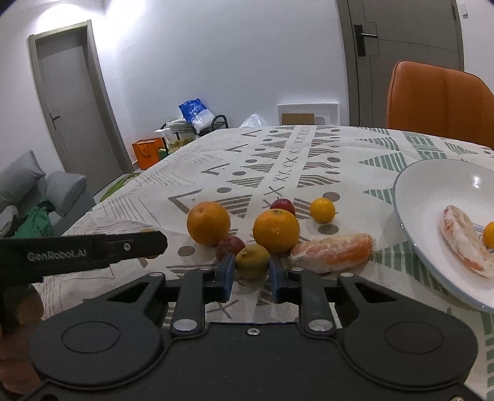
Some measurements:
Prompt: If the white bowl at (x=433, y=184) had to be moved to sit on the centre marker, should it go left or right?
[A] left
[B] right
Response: A

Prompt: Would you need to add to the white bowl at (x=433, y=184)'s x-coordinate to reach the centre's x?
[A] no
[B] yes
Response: A

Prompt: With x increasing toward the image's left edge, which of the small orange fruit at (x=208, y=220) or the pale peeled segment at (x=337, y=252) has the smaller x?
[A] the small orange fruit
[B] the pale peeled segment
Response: B

